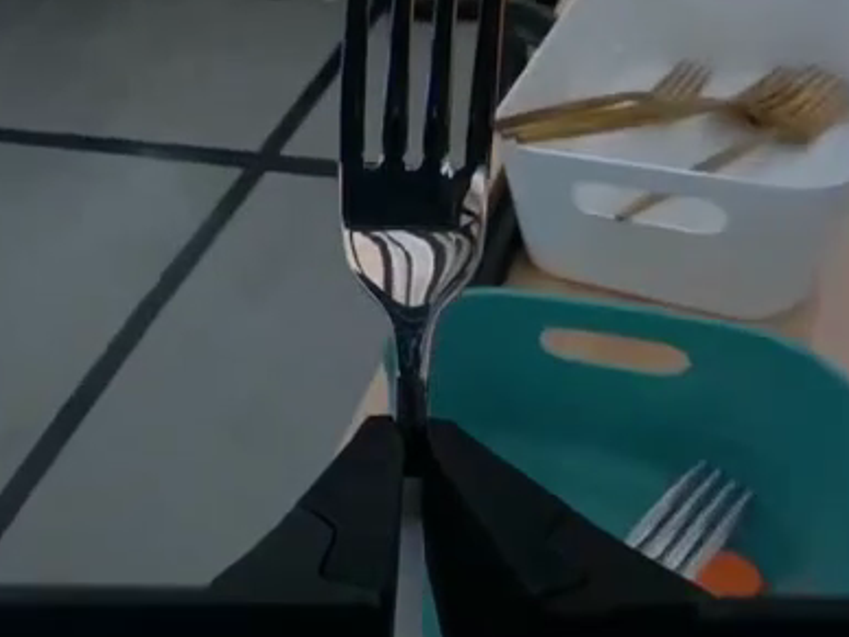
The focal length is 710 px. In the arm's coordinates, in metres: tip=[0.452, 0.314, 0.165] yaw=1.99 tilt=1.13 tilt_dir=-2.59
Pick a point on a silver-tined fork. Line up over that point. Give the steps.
Silver-tined fork: at (408, 200)
Spot straight below the gripper: (422, 458)
Offset right in the image ~ 0.005 m
Offset up in the image ~ 0.026 m
Image right, in the arm's axes = (cos(yaw), sin(yaw)) = (cos(1.99), sin(1.99)) = (-0.407, 0.913)
Image up, in the arm's axes = (-sin(yaw), cos(yaw)) = (-0.913, -0.407)
Move = offset right * image right + offset up * image up = 0.005 * (-0.407, 0.913) + 0.026 * (-0.913, -0.407) = (-0.026, -0.006) m
Target = tip + move = (0.452, 0.314) + (-0.026, -0.006) = (0.426, 0.308) m
Length of the move = sqrt((-0.026)**2 + (-0.006)**2) = 0.027 m
Lined up before the move (within 0.02 m)? 0.027 >= 0.02, so no
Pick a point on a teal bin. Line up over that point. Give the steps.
Teal bin: at (791, 403)
Spot straight below the gripper: (422, 458)
Offset right in the image ~ 0.096 m
Offset up in the image ~ 0.070 m
Image right, in the arm's axes = (cos(yaw), sin(yaw)) = (cos(1.99), sin(1.99)) = (-0.407, 0.913)
Image up, in the arm's axes = (-sin(yaw), cos(yaw)) = (-0.913, -0.407)
Move = offset right * image right + offset up * image up = 0.096 * (-0.407, 0.913) + 0.070 * (-0.913, -0.407) = (-0.103, 0.059) m
Target = tip + move = (0.452, 0.314) + (-0.103, 0.059) = (0.349, 0.373) m
Length of the move = sqrt((-0.103)**2 + 0.059**2) = 0.119 m
Lined up before the move (within 0.02 m)? 0.119 >= 0.02, so no
